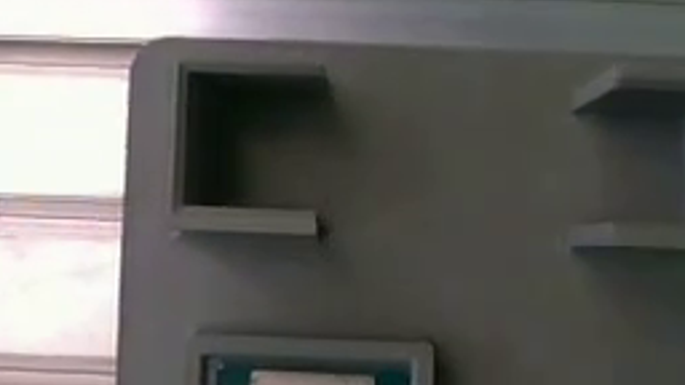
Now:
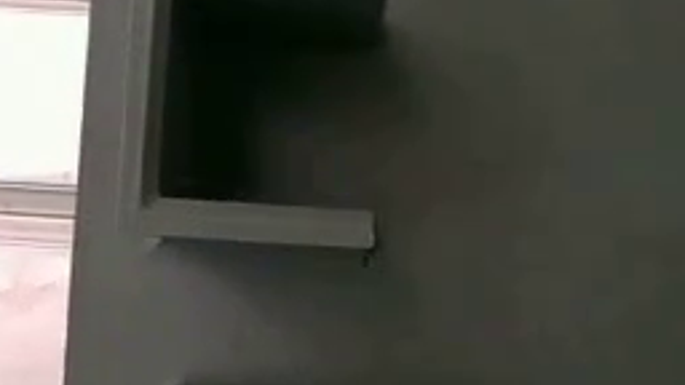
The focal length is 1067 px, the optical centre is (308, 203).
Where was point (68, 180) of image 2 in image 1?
[116, 195]
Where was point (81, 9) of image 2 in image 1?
[122, 75]
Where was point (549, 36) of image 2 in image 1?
[441, 88]
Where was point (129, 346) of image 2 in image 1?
[162, 305]
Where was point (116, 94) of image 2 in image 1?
[148, 136]
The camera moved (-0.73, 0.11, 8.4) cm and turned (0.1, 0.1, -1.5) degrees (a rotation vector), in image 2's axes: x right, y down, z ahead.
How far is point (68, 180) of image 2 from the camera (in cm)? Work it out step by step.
Match in image 1: (116, 195)
Lens distortion: small
Corrected for the turn = (116, 195) rotated by (-0.1, -0.1, 1.5) degrees = (114, 192)
Parallax in x = 114 − 68 = 46 px
Pixels from centre = 114 − 308 = -194 px
Depth = (focal length × move right − pixels from centre × move ahead) / parallax = (1067 × (-0.73) − (-194) × 8.4) / 46 = (-778.91 − (-1629.6)) / 46 = 850.69 / 46 = 18.5 cm
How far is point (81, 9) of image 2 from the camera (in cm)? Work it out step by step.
Match in image 1: (122, 75)
Lens distortion: small
Corrected for the turn = (122, 75) rotated by (-0.1, -0.1, 1.5) degrees = (124, 72)
Parallax in y = 72 − 9 = 63 px
Pixels from centre = 72 − 203 = -131 px
Depth = (focal length × move down − pixels from centre × move ahead) / parallax = (1067 × 0.11 − (-131) × 8.4) / 63 = (117.37 − (-1100.4)) / 63 = 1217.77 / 63 = 19.3 cm
